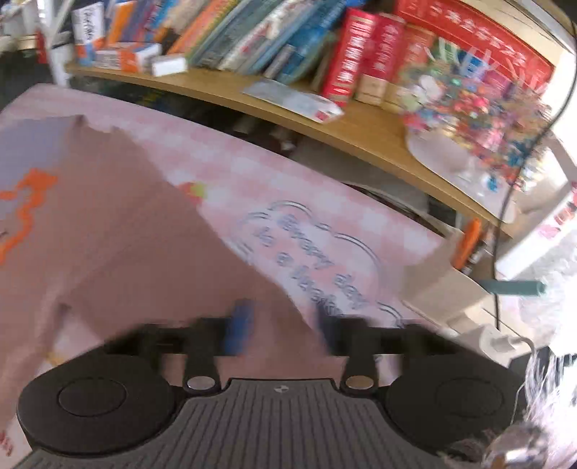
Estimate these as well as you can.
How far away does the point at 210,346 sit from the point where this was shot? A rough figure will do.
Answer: Close to 73 mm.
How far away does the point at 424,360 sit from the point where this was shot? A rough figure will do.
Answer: Close to 60 mm.
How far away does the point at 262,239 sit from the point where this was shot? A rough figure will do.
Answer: Close to 242 mm.
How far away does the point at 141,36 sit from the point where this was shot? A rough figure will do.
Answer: Close to 334 mm.
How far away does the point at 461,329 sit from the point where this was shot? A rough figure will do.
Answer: Close to 173 mm.
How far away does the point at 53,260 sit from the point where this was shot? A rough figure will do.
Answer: Close to 193 mm.
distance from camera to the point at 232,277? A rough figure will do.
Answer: Roughly 209 mm.
